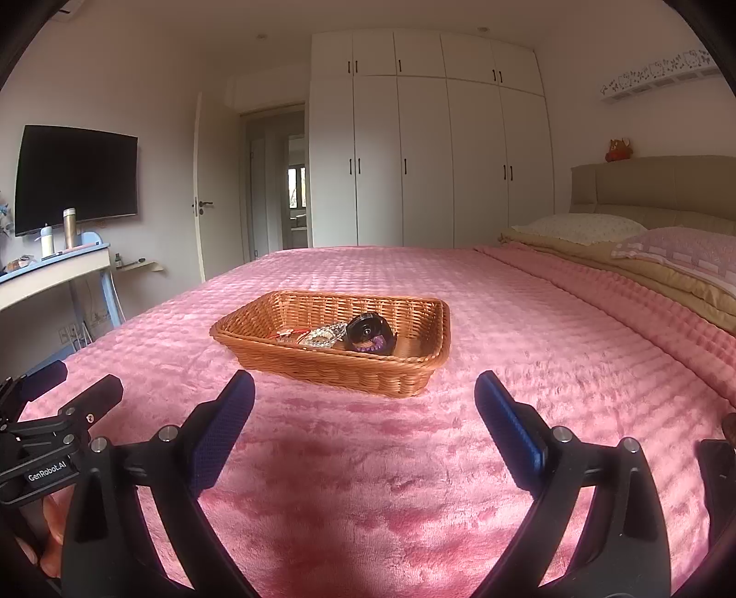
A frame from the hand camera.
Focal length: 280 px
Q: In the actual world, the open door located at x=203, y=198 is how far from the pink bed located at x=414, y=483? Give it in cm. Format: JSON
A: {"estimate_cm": 254.3}
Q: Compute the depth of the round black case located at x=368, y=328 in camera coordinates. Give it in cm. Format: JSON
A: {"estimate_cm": 36.1}
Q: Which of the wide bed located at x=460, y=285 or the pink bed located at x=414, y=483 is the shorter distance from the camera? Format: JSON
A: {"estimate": "pink bed"}
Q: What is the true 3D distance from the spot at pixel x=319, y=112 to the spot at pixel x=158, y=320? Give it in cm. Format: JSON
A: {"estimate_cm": 206.9}
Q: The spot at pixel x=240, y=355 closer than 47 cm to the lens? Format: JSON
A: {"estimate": true}
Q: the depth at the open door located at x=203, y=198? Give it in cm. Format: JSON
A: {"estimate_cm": 202.4}
